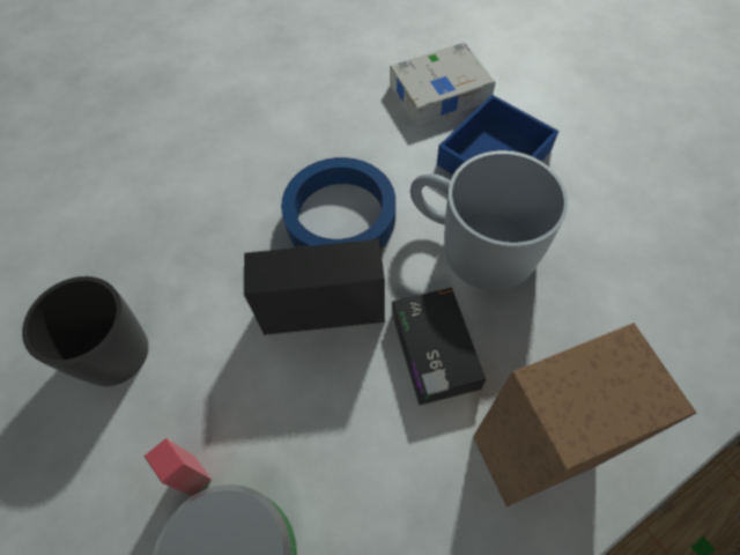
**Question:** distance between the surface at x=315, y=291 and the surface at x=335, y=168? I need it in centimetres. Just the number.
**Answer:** 15.2

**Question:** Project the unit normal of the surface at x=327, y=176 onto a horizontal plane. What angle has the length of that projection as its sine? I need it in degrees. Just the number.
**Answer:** 90

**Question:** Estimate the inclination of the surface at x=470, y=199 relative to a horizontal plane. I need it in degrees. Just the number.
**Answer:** 86

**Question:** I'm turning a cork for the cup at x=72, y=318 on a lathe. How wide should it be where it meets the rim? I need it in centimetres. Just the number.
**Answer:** 6.0

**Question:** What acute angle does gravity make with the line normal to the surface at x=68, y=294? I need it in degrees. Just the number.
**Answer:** 87

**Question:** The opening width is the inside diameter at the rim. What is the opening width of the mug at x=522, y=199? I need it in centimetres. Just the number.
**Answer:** 8.1

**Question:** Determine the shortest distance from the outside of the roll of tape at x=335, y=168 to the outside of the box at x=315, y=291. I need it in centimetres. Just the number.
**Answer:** 2.3

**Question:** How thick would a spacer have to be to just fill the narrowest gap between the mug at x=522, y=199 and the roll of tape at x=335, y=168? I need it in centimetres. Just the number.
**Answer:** 1.5

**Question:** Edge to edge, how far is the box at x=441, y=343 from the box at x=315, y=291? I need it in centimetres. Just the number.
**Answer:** 0.6

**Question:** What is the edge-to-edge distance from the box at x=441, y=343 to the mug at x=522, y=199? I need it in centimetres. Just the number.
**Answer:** 1.9

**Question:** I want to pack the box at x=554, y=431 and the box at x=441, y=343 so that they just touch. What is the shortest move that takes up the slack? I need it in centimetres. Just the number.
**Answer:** 2.9

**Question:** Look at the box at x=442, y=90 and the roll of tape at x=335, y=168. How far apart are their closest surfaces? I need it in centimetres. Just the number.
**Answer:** 7.9

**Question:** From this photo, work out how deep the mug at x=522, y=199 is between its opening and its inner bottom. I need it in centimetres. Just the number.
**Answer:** 7.3

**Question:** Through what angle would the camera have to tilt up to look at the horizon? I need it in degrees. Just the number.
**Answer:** 61

